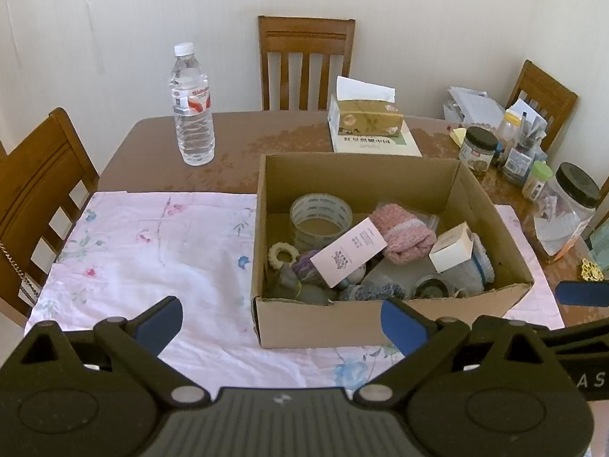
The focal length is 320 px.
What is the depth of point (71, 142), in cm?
53.3
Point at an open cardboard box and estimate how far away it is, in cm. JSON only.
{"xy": [320, 329], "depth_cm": 28.6}
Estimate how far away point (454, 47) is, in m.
1.116
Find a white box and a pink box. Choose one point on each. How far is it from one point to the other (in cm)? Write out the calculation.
White box: pixel (453, 247), depth ≈ 29.0 cm
Pink box: pixel (350, 251), depth ≈ 32.9 cm
Difference across the image ≈ 10.2 cm
Depth difference = 32.9 - 29.0 = 3.9 cm
Straight-line distance = √(difference across the image² + depth difference²) = √(10.2² + 3.9²) = 10.9 cm
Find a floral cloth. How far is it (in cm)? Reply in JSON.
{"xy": [157, 254], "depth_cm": 41.0}
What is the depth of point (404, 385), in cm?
6.2
